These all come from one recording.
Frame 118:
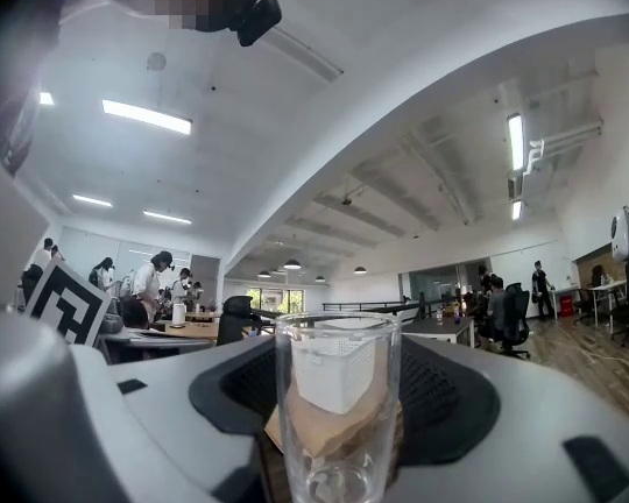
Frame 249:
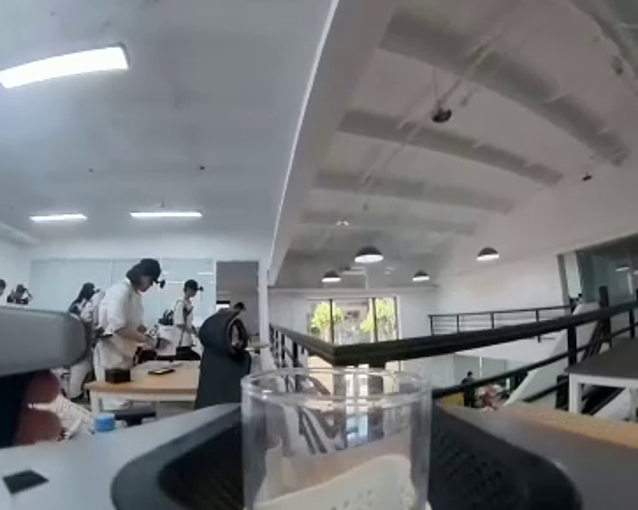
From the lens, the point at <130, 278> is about 7 ft away.
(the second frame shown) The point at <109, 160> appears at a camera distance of 13 ft.
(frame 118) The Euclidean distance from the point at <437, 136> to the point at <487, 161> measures 4 ft.
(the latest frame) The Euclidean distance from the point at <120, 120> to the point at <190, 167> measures 5 ft.
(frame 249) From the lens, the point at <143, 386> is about 4 ft away.
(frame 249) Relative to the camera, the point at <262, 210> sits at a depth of 19 ft.
